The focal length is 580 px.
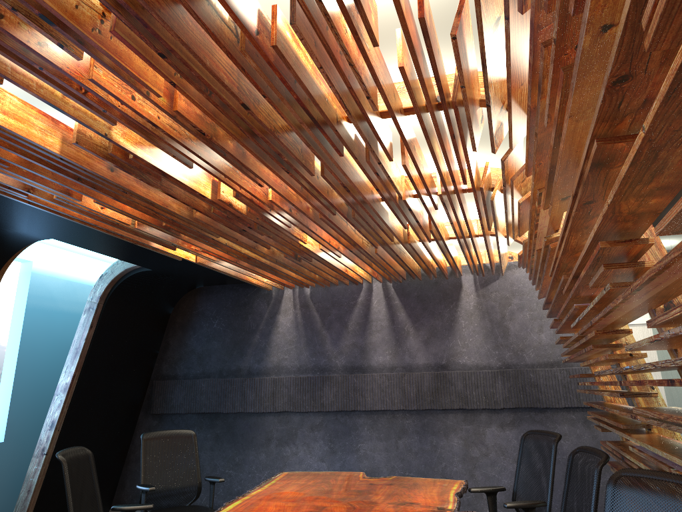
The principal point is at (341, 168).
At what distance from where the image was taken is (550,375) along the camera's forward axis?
715 centimetres

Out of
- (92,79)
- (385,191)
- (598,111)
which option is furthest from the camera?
(385,191)

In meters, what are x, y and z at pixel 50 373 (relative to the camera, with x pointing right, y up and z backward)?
(-3.98, -2.82, -8.02)

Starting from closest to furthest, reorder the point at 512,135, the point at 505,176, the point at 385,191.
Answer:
the point at 512,135 < the point at 505,176 < the point at 385,191

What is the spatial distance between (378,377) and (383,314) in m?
0.82

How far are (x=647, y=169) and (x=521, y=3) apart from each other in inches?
27.6

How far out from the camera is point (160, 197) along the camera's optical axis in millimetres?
4485

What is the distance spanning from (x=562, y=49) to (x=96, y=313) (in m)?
6.94

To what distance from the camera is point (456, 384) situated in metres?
7.41

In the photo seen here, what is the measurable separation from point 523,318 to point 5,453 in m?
6.66

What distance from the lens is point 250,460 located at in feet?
25.6

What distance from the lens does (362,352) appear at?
7880 mm

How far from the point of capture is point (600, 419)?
191 inches

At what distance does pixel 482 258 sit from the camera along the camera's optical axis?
7.86 meters

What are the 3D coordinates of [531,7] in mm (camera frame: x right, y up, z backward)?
(648, 545, -1985)

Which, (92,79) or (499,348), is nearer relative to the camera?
(92,79)

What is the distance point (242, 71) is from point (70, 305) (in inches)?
286

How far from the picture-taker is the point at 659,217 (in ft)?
19.1

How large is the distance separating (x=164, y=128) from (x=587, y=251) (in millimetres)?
2270

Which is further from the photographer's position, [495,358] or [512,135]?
[495,358]

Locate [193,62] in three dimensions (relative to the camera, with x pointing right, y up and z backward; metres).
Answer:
(-0.66, 0.47, -2.61)

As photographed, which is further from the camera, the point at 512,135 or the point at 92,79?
the point at 512,135

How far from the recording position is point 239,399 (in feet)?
26.6
